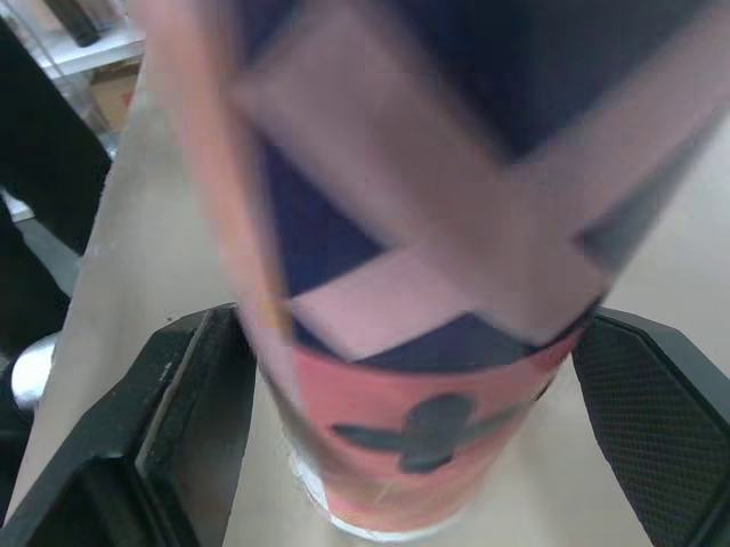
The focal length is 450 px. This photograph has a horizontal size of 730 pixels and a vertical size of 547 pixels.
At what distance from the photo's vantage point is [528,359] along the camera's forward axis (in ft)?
0.205

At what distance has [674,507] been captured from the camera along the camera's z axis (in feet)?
0.208

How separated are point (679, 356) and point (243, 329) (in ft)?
0.233

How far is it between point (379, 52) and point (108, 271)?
0.681 feet

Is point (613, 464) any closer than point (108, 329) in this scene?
Yes

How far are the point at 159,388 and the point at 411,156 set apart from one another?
45mm

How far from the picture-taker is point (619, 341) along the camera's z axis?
0.249 feet

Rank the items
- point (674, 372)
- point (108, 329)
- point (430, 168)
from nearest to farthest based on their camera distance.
point (430, 168) < point (674, 372) < point (108, 329)

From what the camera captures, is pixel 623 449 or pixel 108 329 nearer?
pixel 623 449

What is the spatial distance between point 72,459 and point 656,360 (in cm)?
8.1

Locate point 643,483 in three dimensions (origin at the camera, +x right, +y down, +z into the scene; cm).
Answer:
(4.4, 3.3, 7.0)

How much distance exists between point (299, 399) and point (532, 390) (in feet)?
0.122

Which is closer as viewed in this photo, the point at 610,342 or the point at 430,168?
the point at 430,168

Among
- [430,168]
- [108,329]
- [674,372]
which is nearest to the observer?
[430,168]

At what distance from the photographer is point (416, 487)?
3.11 inches

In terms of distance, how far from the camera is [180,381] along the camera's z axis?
62mm

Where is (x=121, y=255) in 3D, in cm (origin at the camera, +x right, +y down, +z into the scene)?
(-11.6, -1.0, 21.2)

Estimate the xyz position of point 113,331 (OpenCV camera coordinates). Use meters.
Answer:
(-0.104, 0.023, 0.184)

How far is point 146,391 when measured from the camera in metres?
0.060

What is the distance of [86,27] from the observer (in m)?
0.937

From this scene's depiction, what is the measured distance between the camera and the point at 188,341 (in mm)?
69

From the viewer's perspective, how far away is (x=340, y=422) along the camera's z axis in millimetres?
65
